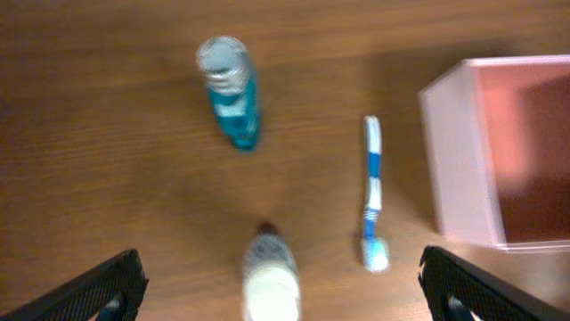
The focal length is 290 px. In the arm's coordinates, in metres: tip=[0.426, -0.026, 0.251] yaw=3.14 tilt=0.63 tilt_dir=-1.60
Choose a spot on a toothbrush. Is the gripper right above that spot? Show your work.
Toothbrush: pixel (375, 246)
Where the gripper would land: (279, 226)
Gap right in the picture ≈ 0.114 m
Gap up in the picture ≈ -0.022 m
Picture right, in the arm's axes = (cos(yaw), sin(yaw)) = (cos(3.14), sin(3.14)) = (-1.000, 0.002)
Picture up, in the arm's axes = (-sin(yaw), cos(yaw)) = (-0.002, -1.000)
Move = gap right × picture right + gap up × picture up = 0.114 × (-1.000, 0.002) + (-0.022) × (-0.002, -1.000) = (-0.114, 0.022) m
Goal = tip + move = (0.426, -0.026) + (-0.114, 0.022) = (0.312, -0.004) m
Length of the move = √((-0.114)² + 0.022²) = 0.116 m
Lined up (within 0.02 m)? 0.116 ≥ 0.02, so no
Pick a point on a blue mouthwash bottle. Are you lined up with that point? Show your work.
Blue mouthwash bottle: pixel (223, 56)
Where the gripper would land: (279, 226)
Gap right in the picture ≈ -0.042 m
Gap up in the picture ≈ 0.122 m
Picture right, in the arm's axes = (cos(yaw), sin(yaw)) = (cos(3.14), sin(3.14)) = (-1.000, 0.002)
Picture up, in the arm's axes = (-sin(yaw), cos(yaw)) = (-0.002, -1.000)
Move = gap right × picture right + gap up × picture up = -0.042 × (-1.000, 0.002) + 0.122 × (-0.002, -1.000) = (0.042, -0.122) m
Goal = tip + move = (0.426, -0.026) + (0.042, -0.122) = (0.468, -0.148) m
Length of the move = √(0.042² + (-0.122)²) = 0.129 m
Lined up (within 0.02 m)? 0.129 ≥ 0.02, so no
